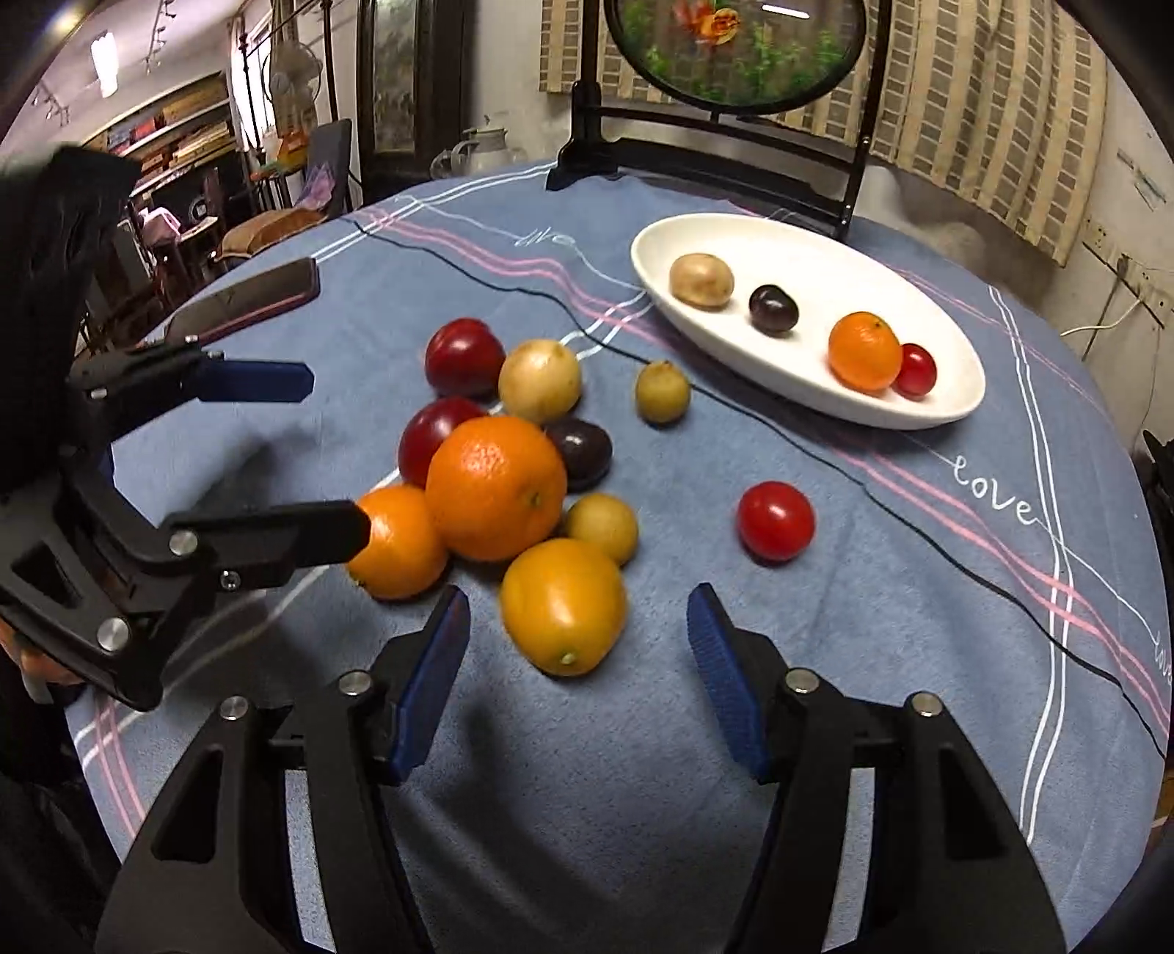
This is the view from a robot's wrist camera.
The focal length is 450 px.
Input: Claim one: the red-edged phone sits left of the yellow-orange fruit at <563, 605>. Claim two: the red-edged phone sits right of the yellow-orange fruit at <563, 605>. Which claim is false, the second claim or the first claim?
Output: the second claim
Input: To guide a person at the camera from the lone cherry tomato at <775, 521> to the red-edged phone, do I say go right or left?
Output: left
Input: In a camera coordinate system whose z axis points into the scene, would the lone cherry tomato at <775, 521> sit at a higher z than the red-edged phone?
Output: no
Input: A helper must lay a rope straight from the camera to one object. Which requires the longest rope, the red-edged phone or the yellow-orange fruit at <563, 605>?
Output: the red-edged phone
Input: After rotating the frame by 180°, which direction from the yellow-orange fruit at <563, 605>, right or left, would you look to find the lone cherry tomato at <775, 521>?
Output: left
